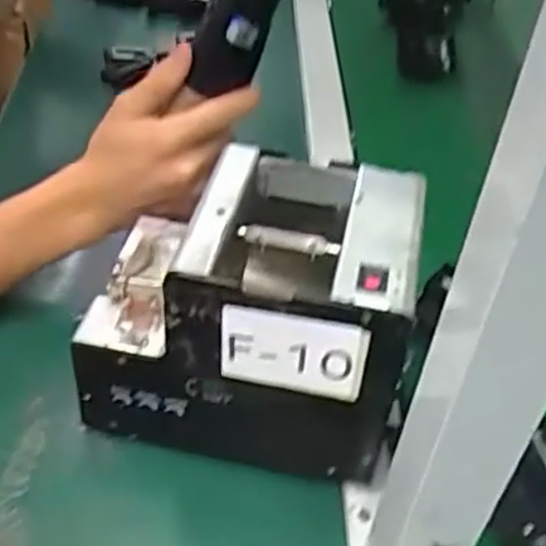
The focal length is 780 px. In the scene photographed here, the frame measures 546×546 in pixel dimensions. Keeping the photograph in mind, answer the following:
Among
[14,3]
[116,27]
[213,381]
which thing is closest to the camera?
[213,381]

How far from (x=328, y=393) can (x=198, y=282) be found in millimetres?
94

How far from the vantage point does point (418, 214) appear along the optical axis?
0.411 meters

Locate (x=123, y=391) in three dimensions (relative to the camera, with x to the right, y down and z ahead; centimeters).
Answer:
(-8.7, 6.9, 44.9)

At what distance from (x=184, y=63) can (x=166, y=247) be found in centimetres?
12.7

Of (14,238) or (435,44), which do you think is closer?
(14,238)

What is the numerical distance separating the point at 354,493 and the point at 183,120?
0.262 m

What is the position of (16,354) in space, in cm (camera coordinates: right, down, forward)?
(-17.3, 5.5, 52.3)

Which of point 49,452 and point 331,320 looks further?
point 49,452

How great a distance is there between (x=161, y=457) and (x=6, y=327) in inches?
5.97

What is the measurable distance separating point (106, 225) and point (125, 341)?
4.73 inches

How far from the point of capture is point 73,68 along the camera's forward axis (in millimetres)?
860

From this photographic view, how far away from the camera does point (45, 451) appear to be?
1.532 ft

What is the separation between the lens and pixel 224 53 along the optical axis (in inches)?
20.13

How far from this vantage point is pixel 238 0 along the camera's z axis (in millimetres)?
482

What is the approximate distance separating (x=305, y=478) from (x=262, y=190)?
0.581ft

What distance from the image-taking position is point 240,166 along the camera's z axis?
0.447 metres

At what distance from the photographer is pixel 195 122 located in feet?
1.725

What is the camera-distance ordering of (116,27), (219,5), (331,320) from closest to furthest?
(331,320) < (219,5) < (116,27)

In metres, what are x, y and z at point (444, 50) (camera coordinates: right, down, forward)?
(0.195, -0.251, 0.902)

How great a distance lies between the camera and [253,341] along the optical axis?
0.401 m

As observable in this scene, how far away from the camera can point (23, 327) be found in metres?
0.540

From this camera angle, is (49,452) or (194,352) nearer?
(194,352)
